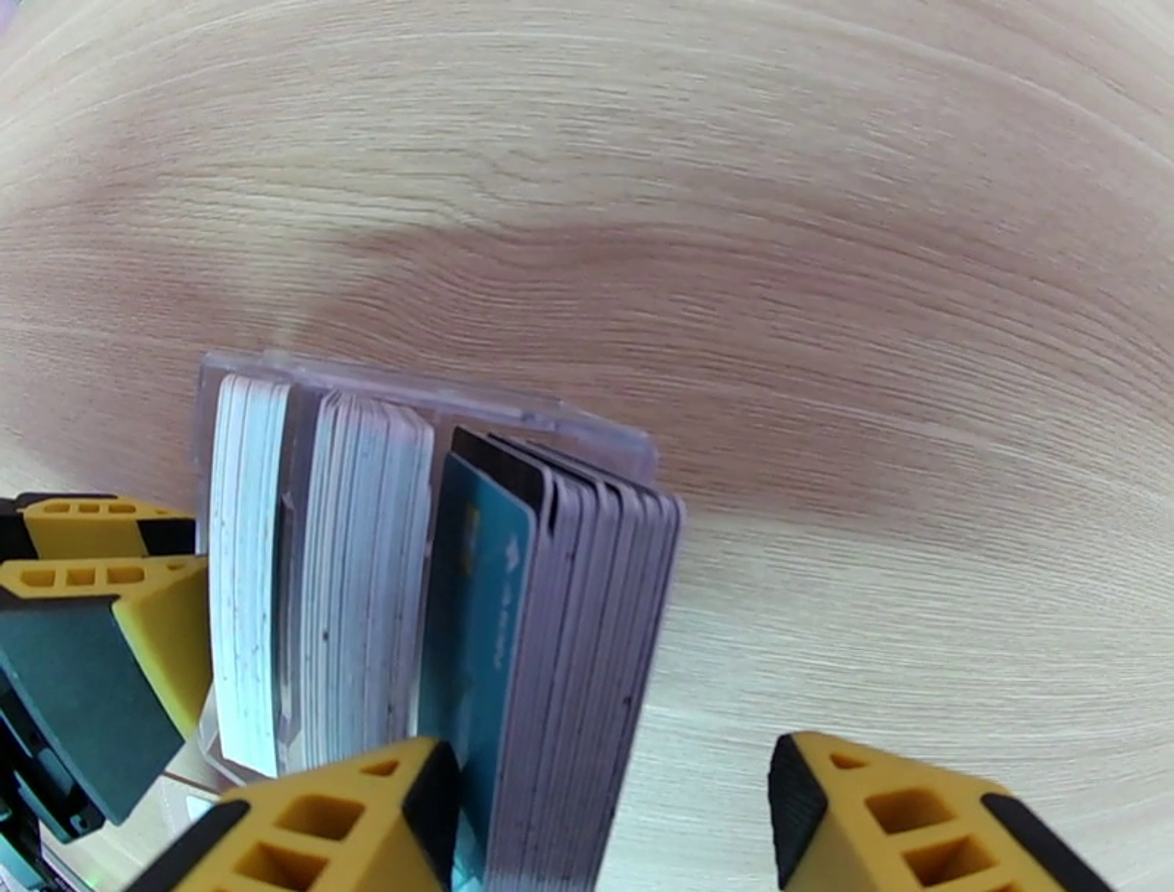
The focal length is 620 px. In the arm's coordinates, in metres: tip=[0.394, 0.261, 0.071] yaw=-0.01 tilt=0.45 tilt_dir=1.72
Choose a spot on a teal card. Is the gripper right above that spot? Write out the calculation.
Teal card: at (477, 630)
Where the gripper would land: (621, 766)
Offset right in the image ≈ -0.020 m
Offset up in the image ≈ 0.024 m
Image right, in the arm's axes = (cos(yaw), sin(yaw)) = (cos(-0.01), sin(-0.01)) = (1.000, -0.010)
Image up, in the arm's axes = (-sin(yaw), cos(yaw)) = (0.010, 1.000)
Move = offset right · image right + offset up · image up = -0.020 · (1.000, -0.010) + 0.024 · (0.010, 1.000) = (-0.020, 0.024) m
Target = tip + move = (0.394, 0.261) + (-0.020, 0.024) = (0.374, 0.285) m
Length of the move = √((-0.020)² + 0.024²) = 0.031 m
Lined up (within 0.02 m)? 0.031 ≥ 0.02, so no
